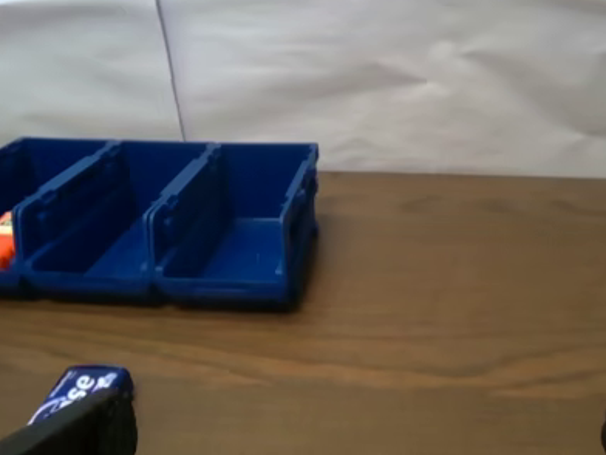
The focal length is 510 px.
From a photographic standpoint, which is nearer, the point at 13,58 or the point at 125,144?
the point at 125,144

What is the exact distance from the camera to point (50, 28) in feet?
1.943

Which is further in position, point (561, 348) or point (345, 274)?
point (345, 274)

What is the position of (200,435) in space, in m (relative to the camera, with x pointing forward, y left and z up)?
(0.299, 0.058, -0.120)

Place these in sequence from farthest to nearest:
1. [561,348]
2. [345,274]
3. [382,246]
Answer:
[382,246] > [345,274] > [561,348]

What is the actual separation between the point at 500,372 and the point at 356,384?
0.313 feet

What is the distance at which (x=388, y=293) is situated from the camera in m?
0.402

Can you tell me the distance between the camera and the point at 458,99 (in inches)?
20.79

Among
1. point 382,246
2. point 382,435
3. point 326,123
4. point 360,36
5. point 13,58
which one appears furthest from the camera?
point 13,58

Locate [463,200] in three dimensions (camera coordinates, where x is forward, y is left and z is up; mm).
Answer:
(537, -176, 30)

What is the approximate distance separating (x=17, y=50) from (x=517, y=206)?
577 millimetres

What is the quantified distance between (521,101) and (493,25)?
8.5 cm

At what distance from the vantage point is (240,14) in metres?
0.536

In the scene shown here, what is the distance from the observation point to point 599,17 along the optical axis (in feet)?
1.553

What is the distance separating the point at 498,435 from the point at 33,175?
475mm

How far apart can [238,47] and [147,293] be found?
293 millimetres

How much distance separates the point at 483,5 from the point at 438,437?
40.5 cm

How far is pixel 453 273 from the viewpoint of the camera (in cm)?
41.9

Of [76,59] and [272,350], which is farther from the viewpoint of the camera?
[76,59]

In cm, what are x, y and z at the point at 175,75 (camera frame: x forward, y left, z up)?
(58.4, 13.7, 16.7)

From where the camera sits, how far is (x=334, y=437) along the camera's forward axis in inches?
11.30

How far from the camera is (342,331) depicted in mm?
366

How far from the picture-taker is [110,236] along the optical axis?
48.5cm
